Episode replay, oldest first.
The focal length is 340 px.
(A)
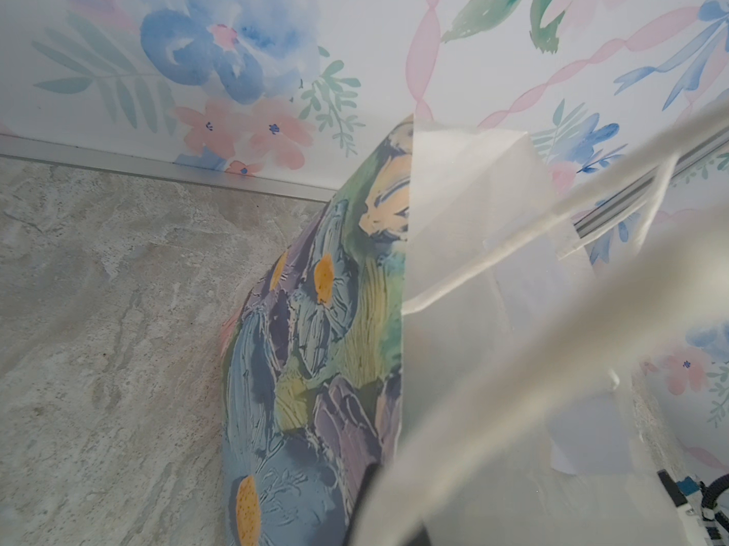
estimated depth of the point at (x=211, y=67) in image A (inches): 13.6
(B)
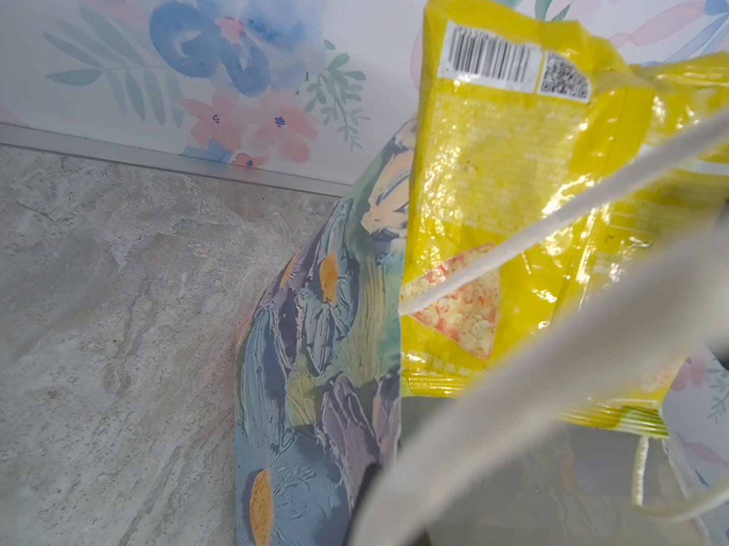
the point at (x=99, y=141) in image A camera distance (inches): 15.0
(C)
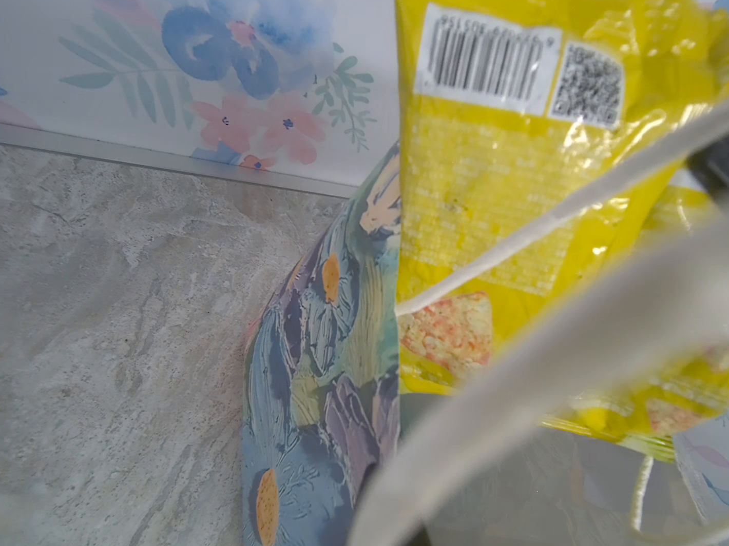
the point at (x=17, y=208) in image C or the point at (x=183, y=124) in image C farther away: point at (x=183, y=124) in image C
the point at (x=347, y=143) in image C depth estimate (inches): 18.2
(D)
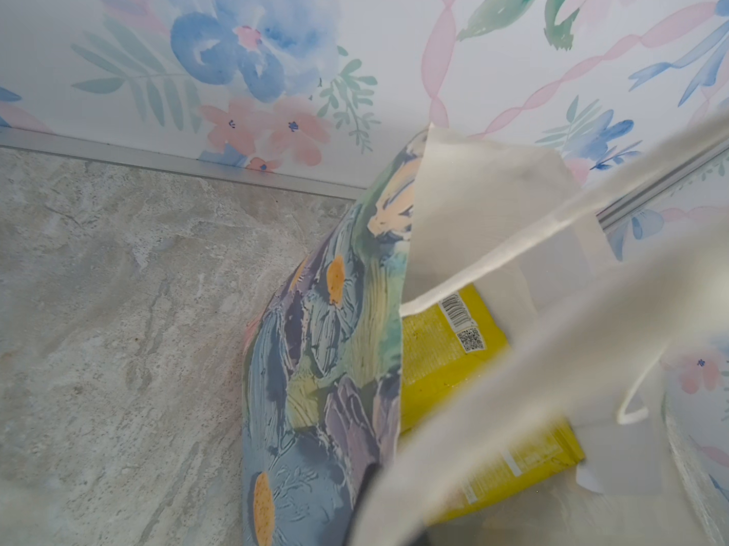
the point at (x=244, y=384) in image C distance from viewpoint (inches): 12.3
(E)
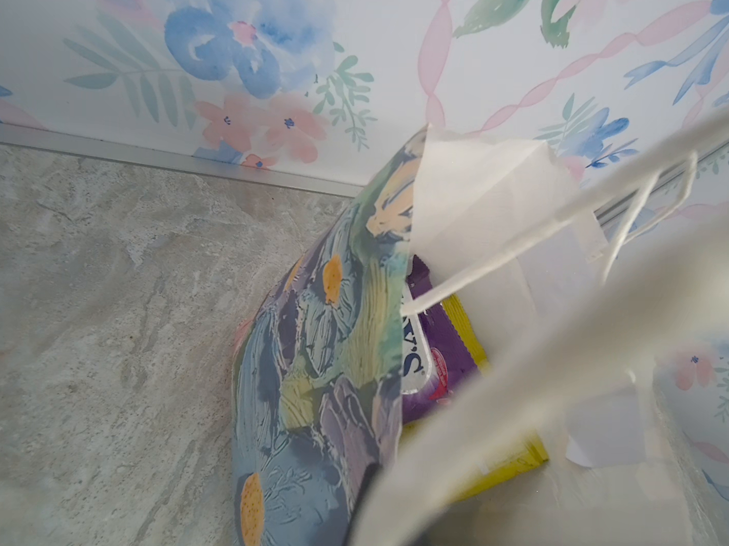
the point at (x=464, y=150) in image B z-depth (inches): 4.7
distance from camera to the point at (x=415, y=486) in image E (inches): 3.3
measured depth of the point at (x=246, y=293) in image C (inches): 14.3
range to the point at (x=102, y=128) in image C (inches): 15.0
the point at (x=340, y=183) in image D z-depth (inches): 20.5
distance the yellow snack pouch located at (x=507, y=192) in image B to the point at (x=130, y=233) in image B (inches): 13.8
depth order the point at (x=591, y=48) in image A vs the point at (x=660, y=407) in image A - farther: point at (x=660, y=407) in image A
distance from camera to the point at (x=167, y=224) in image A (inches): 14.4
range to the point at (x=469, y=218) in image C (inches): 3.5
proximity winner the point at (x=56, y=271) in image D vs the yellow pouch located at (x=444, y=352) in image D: yellow pouch located at (x=444, y=352) in image D
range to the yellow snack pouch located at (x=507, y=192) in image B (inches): 4.8
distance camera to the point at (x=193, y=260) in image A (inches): 14.2
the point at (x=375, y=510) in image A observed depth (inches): 2.9
